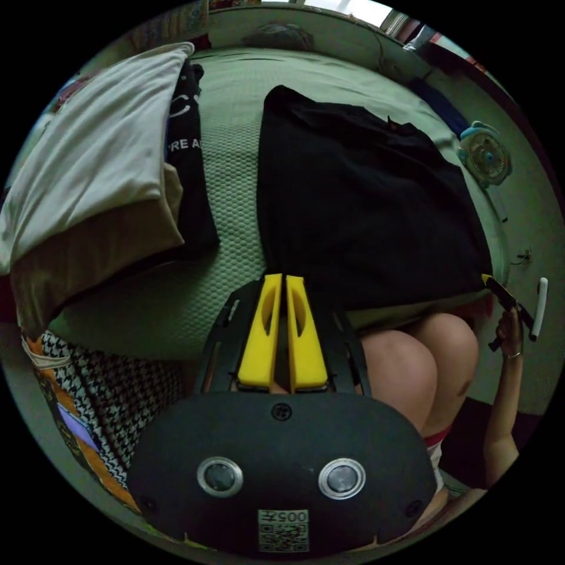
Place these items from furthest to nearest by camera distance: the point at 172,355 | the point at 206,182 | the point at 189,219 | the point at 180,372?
the point at 180,372 > the point at 172,355 > the point at 206,182 > the point at 189,219

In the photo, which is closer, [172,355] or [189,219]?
[189,219]

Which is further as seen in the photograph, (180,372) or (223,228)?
(180,372)

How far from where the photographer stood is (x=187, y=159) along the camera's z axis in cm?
15.0

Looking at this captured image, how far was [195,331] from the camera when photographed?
0.724 feet

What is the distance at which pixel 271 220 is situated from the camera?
22.3 centimetres

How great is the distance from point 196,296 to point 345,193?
27.6cm

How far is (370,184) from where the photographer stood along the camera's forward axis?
227mm

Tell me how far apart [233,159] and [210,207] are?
97 millimetres

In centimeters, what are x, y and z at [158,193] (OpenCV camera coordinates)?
(-11.5, -8.5, 11.0)

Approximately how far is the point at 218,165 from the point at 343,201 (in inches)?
8.14

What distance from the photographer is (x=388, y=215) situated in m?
0.24

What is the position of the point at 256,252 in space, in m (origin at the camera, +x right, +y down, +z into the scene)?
(-0.040, -0.047, 0.226)

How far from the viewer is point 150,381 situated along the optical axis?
437mm

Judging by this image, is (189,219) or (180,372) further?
(180,372)

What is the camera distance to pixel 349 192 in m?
0.23

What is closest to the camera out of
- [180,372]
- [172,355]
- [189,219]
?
[189,219]

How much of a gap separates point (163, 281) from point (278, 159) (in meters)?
0.26

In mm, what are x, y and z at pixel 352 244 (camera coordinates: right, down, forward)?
(101, -63, 229)

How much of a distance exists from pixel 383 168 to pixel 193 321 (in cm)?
43.2

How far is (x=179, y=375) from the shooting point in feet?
2.10

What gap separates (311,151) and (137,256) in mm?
293

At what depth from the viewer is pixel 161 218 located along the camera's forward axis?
0.13 meters
